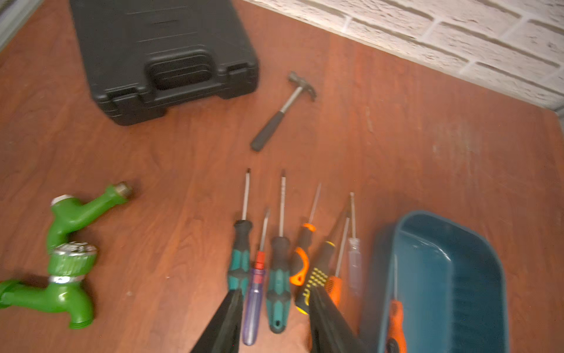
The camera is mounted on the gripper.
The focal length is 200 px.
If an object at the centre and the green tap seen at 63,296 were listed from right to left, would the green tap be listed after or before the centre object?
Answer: After.
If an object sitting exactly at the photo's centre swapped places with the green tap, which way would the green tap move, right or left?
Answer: Right.
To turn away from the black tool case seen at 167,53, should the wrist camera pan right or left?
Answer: Right.
